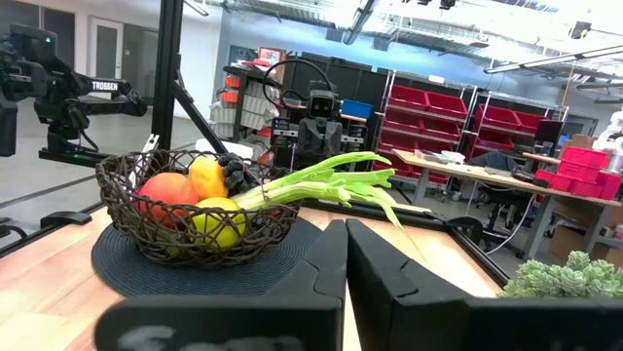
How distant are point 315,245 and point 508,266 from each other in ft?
10.80

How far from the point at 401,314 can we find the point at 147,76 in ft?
19.58

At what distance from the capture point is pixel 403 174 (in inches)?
177.89

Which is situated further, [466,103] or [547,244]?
[466,103]

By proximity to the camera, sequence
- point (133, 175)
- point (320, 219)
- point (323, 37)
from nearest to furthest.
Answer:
point (133, 175) → point (320, 219) → point (323, 37)

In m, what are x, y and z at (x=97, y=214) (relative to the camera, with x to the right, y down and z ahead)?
(-0.370, 0.063, 0.538)

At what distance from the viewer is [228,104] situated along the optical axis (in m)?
2.65

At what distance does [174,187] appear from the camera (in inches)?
16.44

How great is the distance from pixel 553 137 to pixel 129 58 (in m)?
6.26

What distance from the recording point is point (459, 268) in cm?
59.6

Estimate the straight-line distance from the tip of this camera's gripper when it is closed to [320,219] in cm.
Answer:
60.1

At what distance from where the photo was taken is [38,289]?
1.125 feet

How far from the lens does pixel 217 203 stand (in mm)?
412

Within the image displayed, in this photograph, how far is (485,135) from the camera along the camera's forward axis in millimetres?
4460

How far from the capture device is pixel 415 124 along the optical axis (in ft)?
14.39

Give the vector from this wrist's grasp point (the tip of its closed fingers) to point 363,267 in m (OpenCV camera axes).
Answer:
(0.002, 0.004, -0.031)

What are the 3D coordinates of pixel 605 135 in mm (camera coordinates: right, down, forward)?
(2564, -371, 2727)

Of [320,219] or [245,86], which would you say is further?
[245,86]

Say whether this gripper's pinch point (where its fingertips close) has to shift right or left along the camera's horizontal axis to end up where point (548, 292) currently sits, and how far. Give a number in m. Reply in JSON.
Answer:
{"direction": "right", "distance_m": 0.240}

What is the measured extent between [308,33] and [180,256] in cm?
569.8

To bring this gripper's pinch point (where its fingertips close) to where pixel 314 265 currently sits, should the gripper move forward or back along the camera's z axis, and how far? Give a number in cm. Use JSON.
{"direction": "back", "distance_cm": 3.9}

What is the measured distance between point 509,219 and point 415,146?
150.9 centimetres

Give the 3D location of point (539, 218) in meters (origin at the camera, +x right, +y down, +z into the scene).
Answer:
(2.160, 0.393, 2.967)

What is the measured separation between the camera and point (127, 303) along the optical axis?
0.114 feet

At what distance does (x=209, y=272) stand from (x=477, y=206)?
3816 millimetres

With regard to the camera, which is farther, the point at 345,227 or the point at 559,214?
the point at 559,214

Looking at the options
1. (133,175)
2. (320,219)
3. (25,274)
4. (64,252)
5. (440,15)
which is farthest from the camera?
(440,15)
